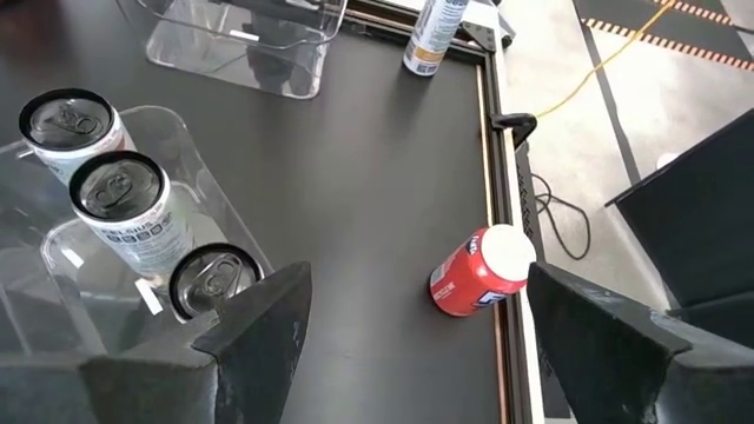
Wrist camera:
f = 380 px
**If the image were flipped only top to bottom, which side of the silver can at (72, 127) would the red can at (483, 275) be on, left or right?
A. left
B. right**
B.

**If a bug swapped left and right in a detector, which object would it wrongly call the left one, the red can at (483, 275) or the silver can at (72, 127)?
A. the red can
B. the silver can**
A.

